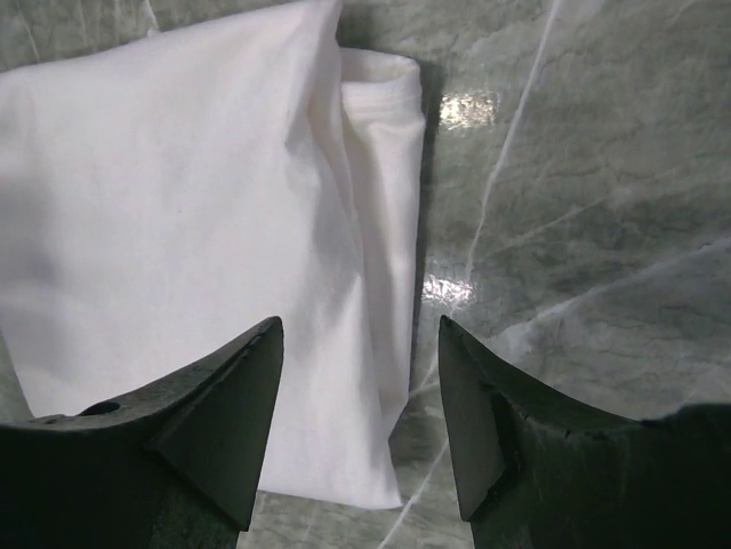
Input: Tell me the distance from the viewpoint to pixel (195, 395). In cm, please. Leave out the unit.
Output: 8.3
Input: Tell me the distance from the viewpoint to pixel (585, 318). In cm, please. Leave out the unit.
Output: 16.5
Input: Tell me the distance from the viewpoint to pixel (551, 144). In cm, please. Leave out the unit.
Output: 15.2
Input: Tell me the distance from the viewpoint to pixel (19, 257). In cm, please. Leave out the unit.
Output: 27.4
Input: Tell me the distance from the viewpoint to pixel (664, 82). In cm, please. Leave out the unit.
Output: 13.3
